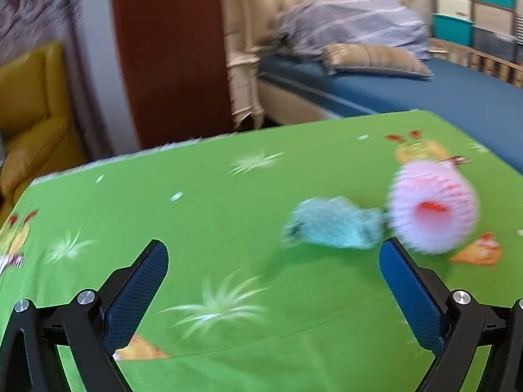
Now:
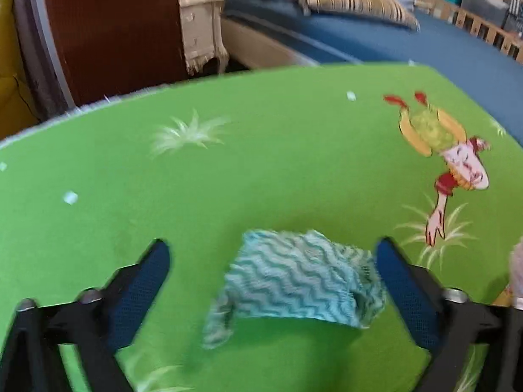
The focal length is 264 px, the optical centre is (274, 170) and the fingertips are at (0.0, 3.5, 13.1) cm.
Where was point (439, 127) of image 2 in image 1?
[426, 152]
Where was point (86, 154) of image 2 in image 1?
[182, 172]
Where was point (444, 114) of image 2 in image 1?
[434, 144]
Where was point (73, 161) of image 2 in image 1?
[172, 176]
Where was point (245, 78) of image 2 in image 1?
[285, 128]
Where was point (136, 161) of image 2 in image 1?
[223, 176]
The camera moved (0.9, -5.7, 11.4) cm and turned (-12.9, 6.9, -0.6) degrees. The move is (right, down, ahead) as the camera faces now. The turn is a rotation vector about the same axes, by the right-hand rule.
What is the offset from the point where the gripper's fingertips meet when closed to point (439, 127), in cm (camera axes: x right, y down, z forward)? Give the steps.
In image 1: (426, 152)
Lens distortion: significant, but it mostly cancels in the depth
With the camera's turn undone = (426, 152) rotated by (12.9, -6.9, 0.6) degrees = (392, 95)
Disparity in x = 392 - 439 = -47 px
Pixels from centre = 392 - 274 = 118 px
Depth = (focal length · move right - pixels from centre · move ahead) / disparity = (264 · 0.9 - 118 · 11.4) / (-47) = (237.6 - 1345.2) / (-47) = -1107.6 / (-47) = 23.6 cm
Right of the camera ≈ 17.5 cm
Down from the camera ≈ -4.5 cm
From the fingertips = (right, down, depth) - fingertips = (17.5, -4.5, 23.6) - (0.0, 3.5, 13.1) = (17.5, -8.0, 10.5) cm
Would the fingertips close on that exact spot? no
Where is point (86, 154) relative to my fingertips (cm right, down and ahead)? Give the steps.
In image 1: (182, 172)
Lens distortion: too large to triangulate
Depth by eye ≈ 19.5 cm
Right of the camera ≈ -17.1 cm
Down from the camera ≈ -1.5 cm
From the fingertips = (right, down, depth) - fingertips = (-17.1, -1.5, 19.5) - (0.0, 3.5, 13.1) = (-17.1, -5.0, 6.4) cm
Would the fingertips close on that exact spot? no
